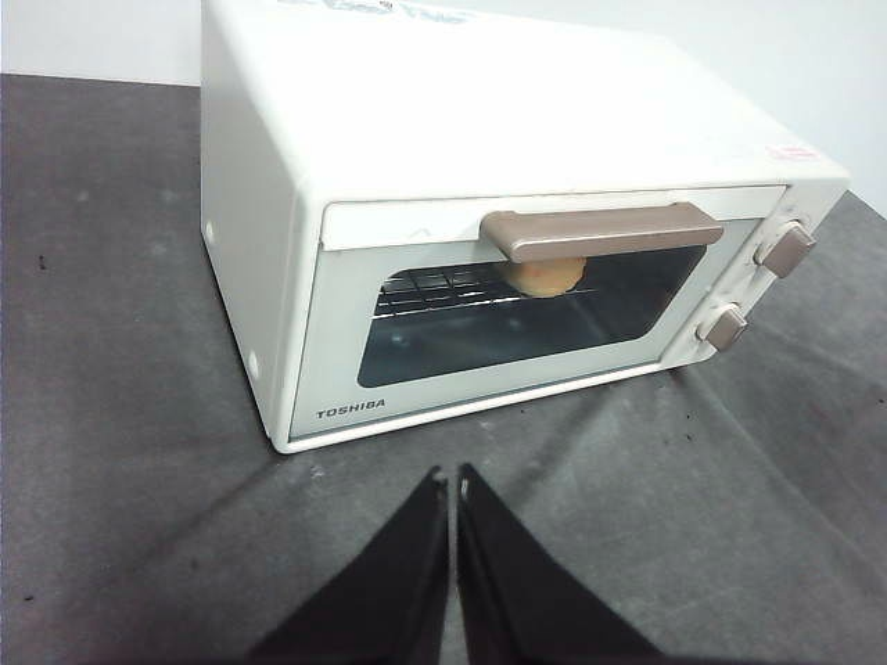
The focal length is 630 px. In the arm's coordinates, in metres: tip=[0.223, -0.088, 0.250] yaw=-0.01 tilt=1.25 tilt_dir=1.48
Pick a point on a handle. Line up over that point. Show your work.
Handle: pixel (537, 236)
Going straight down, the gripper lands: below the picture
Gap right in the picture ≈ 0.043 m
Gap up in the picture ≈ 0.152 m
Picture right, in the arm's axes = (cos(yaw), sin(yaw)) = (cos(-0.01), sin(-0.01)) = (1.000, -0.010)
Picture up, in the arm's axes = (-sin(yaw), cos(yaw)) = (0.010, 1.000)
Move = gap right * picture right + gap up * picture up = 0.043 * (1.000, -0.010) + 0.152 * (0.010, 1.000) = (0.045, 0.152) m
Target = tip + move = (0.223, -0.088) + (0.045, 0.152) = (0.268, 0.064) m
Length of the move = sqrt(0.045^2 + 0.152^2) = 0.159 m
Lined up to begin with (within 0.02 m)? 0.159 >= 0.02, so no
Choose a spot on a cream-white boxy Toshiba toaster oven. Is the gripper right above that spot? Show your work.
Cream-white boxy Toshiba toaster oven: pixel (469, 211)
Going straight down, the gripper lands: below the picture
Gap right in the picture ≈ 0.013 m
Gap up in the picture ≈ 0.162 m
Picture right, in the arm's axes = (cos(yaw), sin(yaw)) = (cos(-0.01), sin(-0.01)) = (1.000, -0.010)
Picture up, in the arm's axes = (-sin(yaw), cos(yaw)) = (0.010, 1.000)
Move = gap right * picture right + gap up * picture up = 0.013 * (1.000, -0.010) + 0.162 * (0.010, 1.000) = (0.015, 0.162) m
Target = tip + move = (0.223, -0.088) + (0.015, 0.162) = (0.238, 0.074) m
Length of the move = sqrt(0.015^2 + 0.162^2) = 0.163 m
Lined up (within 0.02 m)? 0.163 >= 0.02, so no
